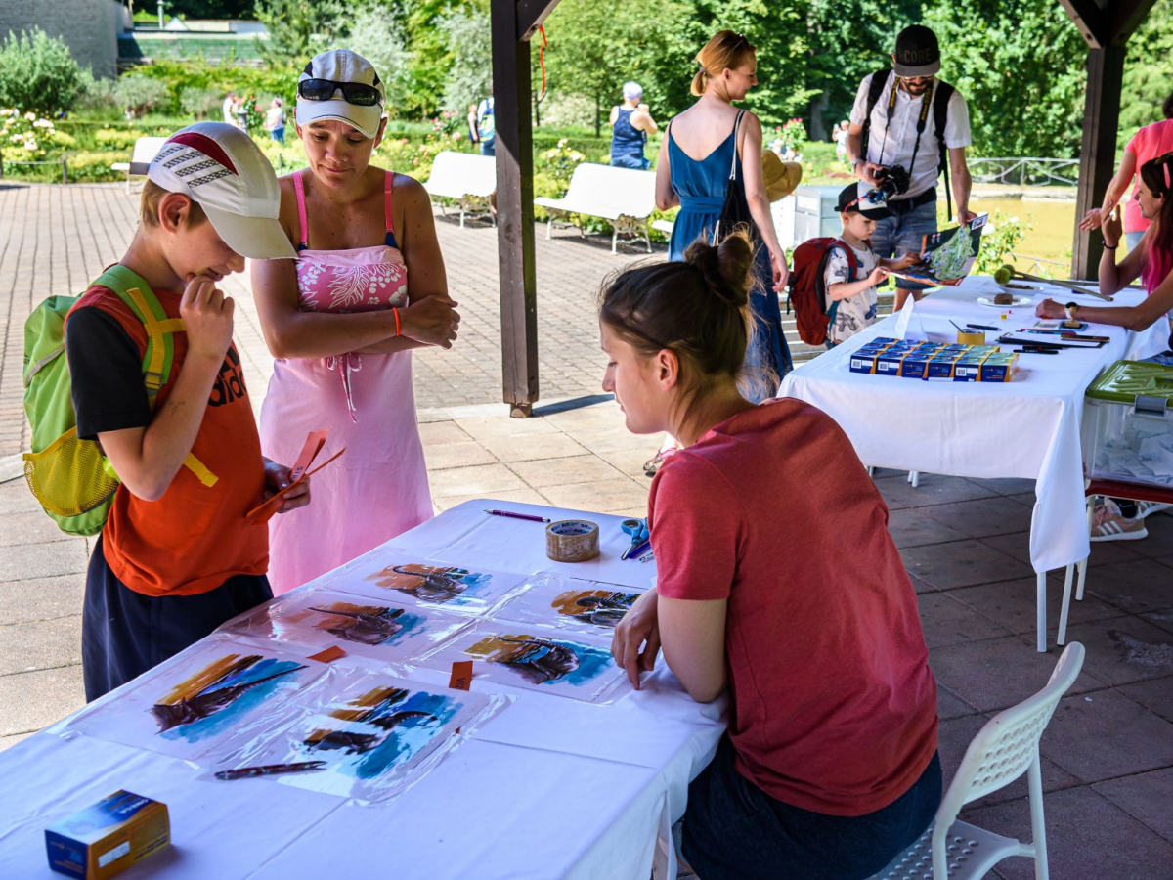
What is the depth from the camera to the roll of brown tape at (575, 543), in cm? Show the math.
Edge pixels: (546, 540), (599, 540)
True span across the view ≈ 10.3 cm
Span in pixels = 599 − 546 = 53 px
Focal length ≈ 1160 px
Depth = focal length × true span / span in pixels = 1160 × 10.3 / 53 = 225.4 cm
